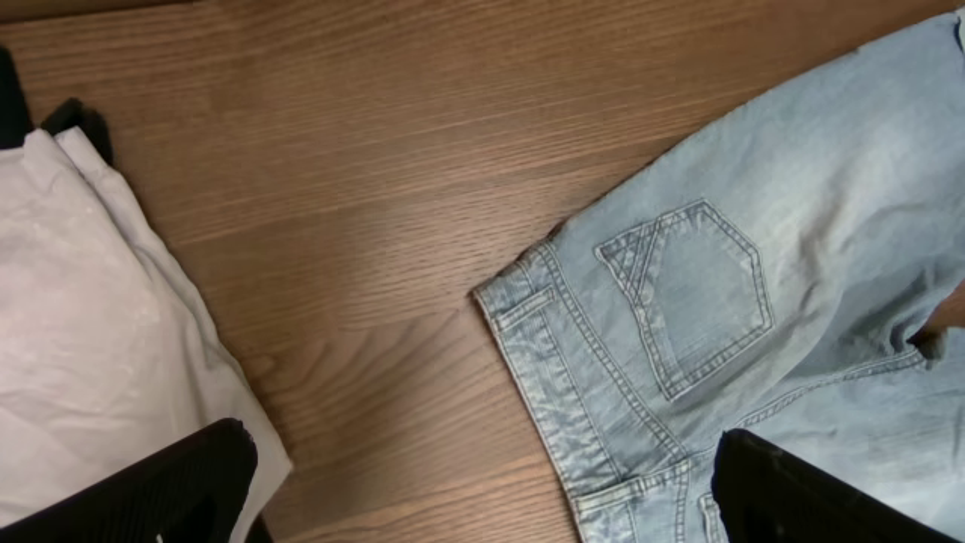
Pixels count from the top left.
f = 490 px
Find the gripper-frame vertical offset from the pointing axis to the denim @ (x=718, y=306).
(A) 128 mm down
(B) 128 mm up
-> A
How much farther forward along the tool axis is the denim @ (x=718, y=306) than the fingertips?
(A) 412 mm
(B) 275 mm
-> B
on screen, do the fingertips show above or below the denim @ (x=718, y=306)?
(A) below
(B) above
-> A
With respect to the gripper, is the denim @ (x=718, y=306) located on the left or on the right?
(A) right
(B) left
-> A
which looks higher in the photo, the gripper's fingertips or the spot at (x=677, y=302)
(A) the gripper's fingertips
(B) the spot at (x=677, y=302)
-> B
